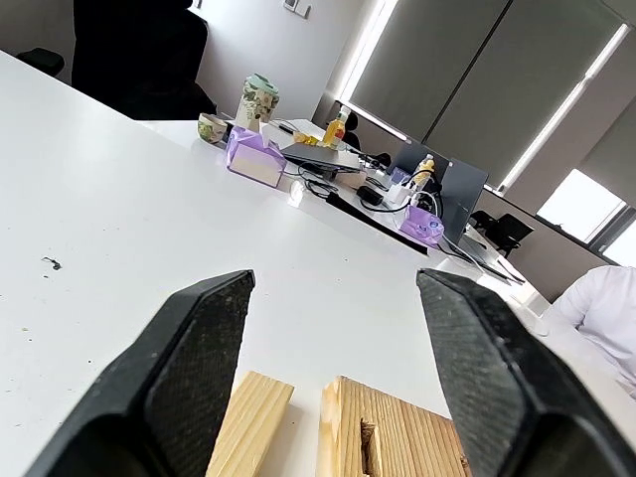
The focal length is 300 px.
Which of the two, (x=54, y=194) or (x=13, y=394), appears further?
(x=54, y=194)

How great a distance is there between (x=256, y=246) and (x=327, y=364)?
17.7 cm

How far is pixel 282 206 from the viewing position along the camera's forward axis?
540mm

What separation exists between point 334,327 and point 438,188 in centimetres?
80.9

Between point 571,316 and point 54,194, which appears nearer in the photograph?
point 54,194

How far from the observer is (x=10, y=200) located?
245 millimetres

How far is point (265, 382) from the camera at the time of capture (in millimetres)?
200

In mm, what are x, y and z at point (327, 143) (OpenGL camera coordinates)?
(-6, 454, -1197)

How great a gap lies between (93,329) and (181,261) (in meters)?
0.102

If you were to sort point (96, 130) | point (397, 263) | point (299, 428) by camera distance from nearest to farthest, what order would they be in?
point (299, 428), point (96, 130), point (397, 263)

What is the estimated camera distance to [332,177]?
3.121ft

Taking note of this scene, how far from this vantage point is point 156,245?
28.9 cm

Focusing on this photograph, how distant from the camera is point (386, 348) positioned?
0.336 m

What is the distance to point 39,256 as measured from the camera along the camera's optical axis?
218 millimetres

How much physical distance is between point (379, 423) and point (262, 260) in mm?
217

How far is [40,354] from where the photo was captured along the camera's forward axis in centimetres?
16.8

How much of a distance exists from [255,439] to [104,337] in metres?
0.118

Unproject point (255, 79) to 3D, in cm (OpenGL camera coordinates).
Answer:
(-17.5, 42.8, -72.3)

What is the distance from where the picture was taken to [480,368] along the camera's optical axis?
6.2 cm

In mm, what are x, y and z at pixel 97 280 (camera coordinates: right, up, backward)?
(-172, -17, -226)

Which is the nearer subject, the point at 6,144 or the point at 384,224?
the point at 6,144

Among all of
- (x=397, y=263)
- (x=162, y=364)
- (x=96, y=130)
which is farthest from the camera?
(x=397, y=263)
